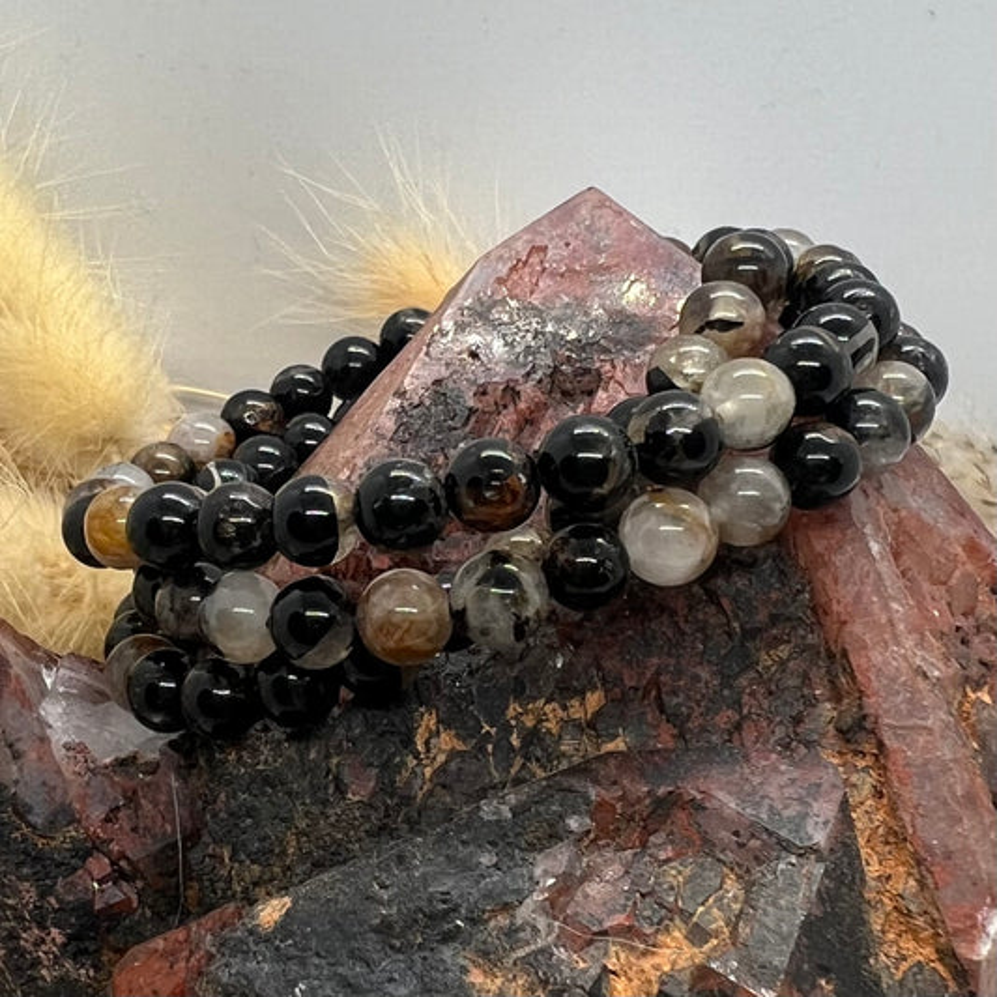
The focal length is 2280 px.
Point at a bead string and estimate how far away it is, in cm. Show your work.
Pixel: (588, 468)
Edge pixels: (109, 633), (932, 348)
Apparent span = sqrt((932 - 109)**2 + (633 - 348)**2) = 871 px
Actual span ~ 7.3 cm
Distance from the camera = focal length * actual span / apparent span = 2280 * 7.3 / 871 = 19.1 cm
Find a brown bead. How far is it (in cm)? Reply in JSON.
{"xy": [404, 618], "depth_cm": 18.8}
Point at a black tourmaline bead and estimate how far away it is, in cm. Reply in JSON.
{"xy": [586, 462], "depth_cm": 18.4}
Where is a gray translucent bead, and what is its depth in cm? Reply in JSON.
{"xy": [500, 599], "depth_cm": 18.6}
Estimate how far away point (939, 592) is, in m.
0.19
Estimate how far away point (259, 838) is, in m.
0.20
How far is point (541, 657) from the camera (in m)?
0.19
